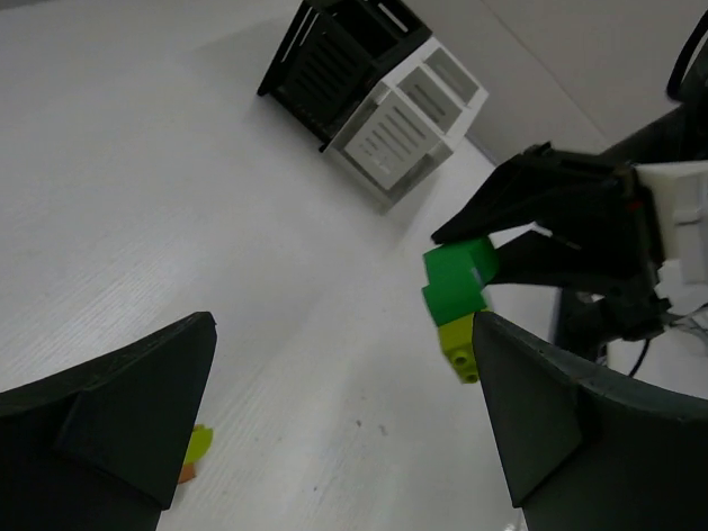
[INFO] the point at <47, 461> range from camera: 7.2 centimeters
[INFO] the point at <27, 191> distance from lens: 34.1 centimeters
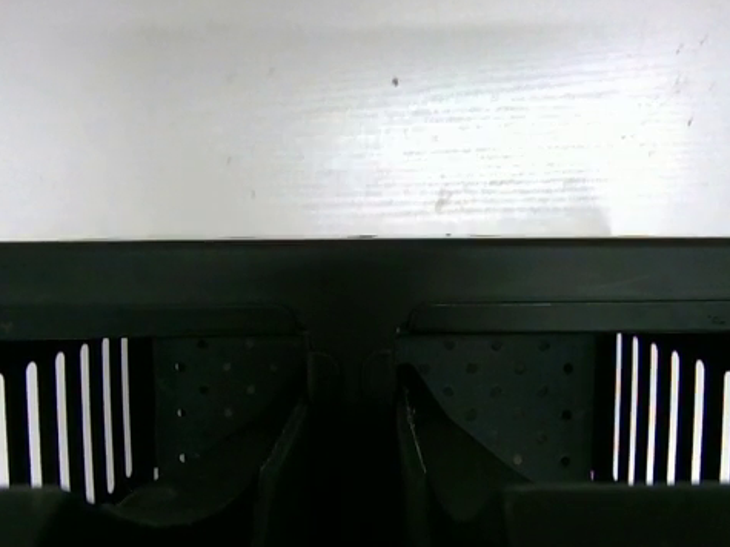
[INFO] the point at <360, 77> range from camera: 23.8 centimeters
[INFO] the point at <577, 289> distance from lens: 11.6 centimeters
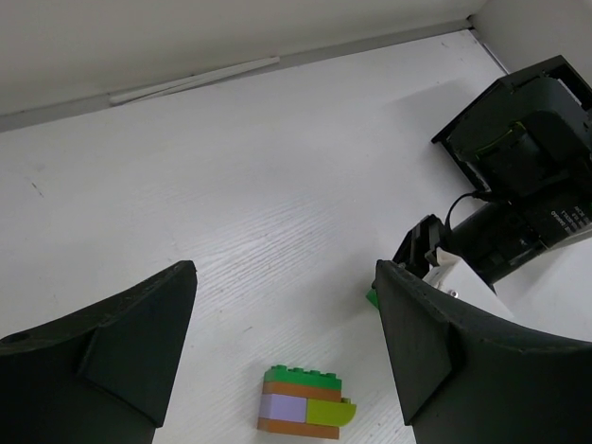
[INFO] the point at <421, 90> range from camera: 60.5 centimeters
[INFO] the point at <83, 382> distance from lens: 7.4 centimeters
